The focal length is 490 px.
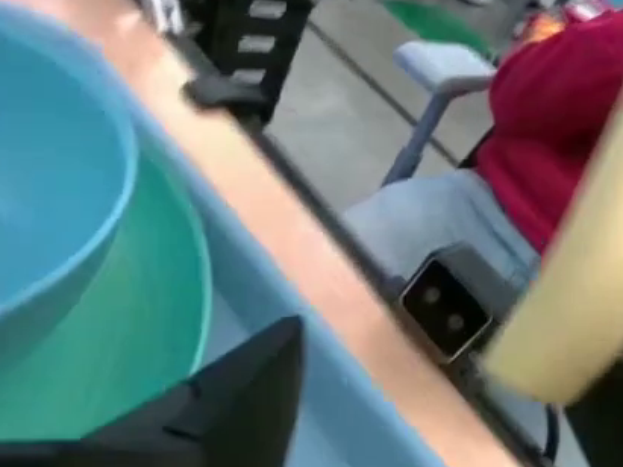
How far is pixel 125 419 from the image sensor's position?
67 millimetres

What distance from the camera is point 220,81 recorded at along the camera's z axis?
0.362m

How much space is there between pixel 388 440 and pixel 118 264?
13.0cm

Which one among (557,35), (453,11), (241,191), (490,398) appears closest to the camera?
(490,398)

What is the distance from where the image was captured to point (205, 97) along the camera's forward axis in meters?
0.343

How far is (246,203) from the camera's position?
0.959 feet

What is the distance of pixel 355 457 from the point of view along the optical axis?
196 millimetres

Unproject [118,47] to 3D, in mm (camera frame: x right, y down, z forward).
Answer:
(-133, -130, 365)

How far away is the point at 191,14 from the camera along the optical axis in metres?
0.542

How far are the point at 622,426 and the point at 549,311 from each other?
0.085 feet

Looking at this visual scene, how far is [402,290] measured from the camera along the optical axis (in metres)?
0.256

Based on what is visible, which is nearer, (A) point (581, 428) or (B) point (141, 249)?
(A) point (581, 428)

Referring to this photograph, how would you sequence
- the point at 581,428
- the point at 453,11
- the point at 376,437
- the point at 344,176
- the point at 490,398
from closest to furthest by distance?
the point at 581,428
the point at 376,437
the point at 490,398
the point at 344,176
the point at 453,11

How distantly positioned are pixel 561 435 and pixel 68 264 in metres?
0.249

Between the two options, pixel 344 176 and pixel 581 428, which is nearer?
pixel 581 428

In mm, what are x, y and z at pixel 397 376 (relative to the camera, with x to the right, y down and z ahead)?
(43, 71, 239)

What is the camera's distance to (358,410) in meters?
0.198

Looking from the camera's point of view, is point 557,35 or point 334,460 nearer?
point 334,460

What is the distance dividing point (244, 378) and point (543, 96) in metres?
0.601

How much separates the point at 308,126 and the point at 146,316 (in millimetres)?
1823

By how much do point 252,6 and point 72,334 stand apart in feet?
1.452

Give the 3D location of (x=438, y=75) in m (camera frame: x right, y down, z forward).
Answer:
(0.180, -0.224, 0.680)

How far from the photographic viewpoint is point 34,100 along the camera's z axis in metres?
0.178
